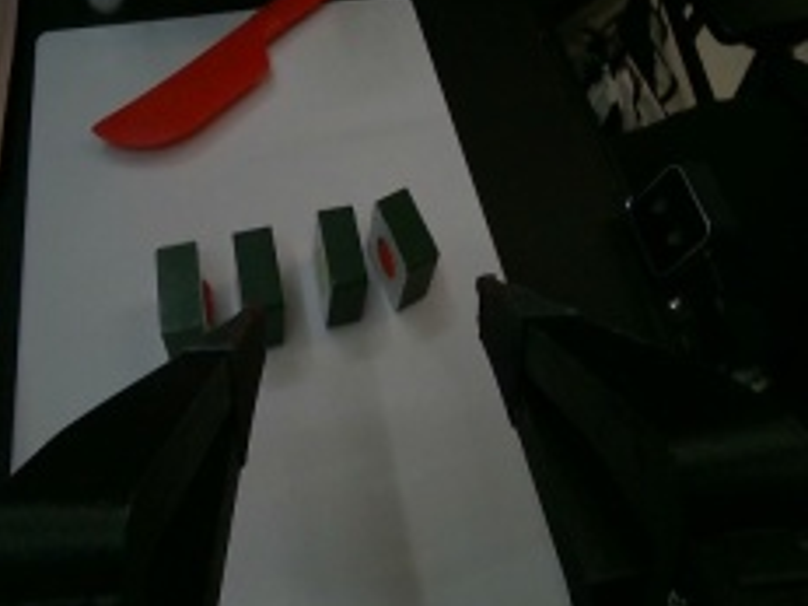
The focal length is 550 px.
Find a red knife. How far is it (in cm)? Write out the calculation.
Position in the image: (225, 64)
Edges: (214, 46), (246, 92)
Size in pixels = sqrt((246 - 214)^2 + (92 - 46)^2) = 56 px
Actual size ≈ 3.9 cm
Depth = focal length * actual size / size in pixels = 550 * 3.9 / 56 = 38.3 cm
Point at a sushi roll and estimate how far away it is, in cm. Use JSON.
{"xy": [260, 274], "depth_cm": 27.5}
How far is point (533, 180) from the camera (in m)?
0.378
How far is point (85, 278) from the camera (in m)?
0.302
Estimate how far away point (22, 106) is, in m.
0.347
